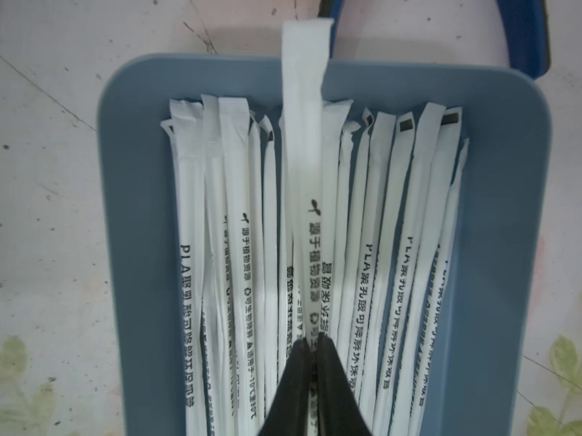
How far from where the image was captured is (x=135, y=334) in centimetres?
12.1

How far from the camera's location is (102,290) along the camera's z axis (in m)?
0.16

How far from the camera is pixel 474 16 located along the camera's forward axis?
0.13 metres

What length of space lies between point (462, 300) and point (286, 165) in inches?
5.17

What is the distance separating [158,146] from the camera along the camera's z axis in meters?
0.13

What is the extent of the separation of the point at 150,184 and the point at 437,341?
191mm

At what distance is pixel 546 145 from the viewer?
97 millimetres

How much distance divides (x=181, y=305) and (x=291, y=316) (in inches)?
2.56

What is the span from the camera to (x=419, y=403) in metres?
0.15

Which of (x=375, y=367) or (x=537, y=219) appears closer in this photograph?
(x=537, y=219)

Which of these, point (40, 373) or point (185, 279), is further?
point (40, 373)

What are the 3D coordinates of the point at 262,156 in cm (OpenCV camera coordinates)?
(-1.5, -3.1, 13.4)

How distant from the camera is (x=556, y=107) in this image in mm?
135

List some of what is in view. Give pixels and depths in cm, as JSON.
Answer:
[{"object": "storage box", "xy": [130, 189], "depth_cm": 11.6}]

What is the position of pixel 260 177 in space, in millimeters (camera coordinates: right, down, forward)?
(-16, -21, 135)

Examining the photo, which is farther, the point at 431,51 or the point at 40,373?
the point at 40,373

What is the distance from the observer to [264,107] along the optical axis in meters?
0.13

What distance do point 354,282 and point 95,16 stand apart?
0.636ft
